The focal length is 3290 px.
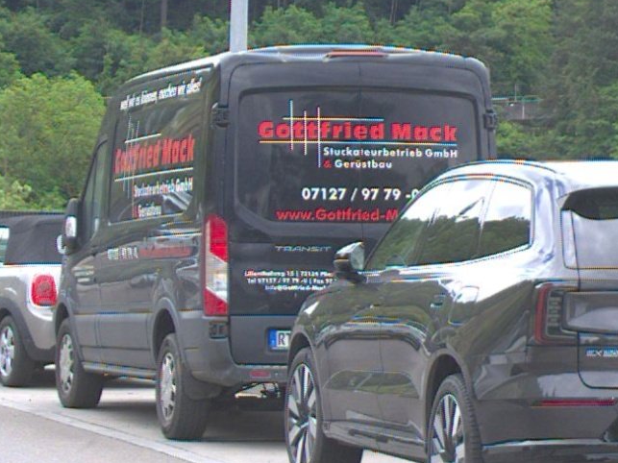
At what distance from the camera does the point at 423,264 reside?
666 inches

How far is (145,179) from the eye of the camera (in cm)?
2260

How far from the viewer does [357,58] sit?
2072 cm

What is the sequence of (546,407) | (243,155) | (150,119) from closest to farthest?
(546,407) → (243,155) → (150,119)

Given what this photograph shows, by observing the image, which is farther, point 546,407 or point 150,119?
point 150,119

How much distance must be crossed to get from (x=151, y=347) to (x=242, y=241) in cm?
240

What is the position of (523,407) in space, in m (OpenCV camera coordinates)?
(0.94, 0.76, 14.38)

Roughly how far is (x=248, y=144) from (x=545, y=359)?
6.55m

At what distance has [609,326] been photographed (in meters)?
14.3

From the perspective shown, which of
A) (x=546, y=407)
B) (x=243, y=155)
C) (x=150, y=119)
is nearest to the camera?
(x=546, y=407)

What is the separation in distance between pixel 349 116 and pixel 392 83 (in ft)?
1.18

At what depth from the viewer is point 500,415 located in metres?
14.7

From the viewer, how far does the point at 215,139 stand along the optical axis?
68.8 ft

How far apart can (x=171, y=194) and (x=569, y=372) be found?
804cm

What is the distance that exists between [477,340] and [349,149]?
5.65m

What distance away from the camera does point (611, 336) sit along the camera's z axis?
1420 centimetres

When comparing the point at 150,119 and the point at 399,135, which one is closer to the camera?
the point at 399,135

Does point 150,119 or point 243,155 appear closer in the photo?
point 243,155

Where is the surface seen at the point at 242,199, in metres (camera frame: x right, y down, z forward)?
(-0.41, -0.20, 20.53)

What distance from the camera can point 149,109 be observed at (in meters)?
22.9

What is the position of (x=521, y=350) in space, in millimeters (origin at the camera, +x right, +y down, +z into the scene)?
(948, 526, 14690)

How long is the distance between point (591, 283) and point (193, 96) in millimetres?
7804

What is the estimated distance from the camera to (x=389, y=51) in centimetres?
2075
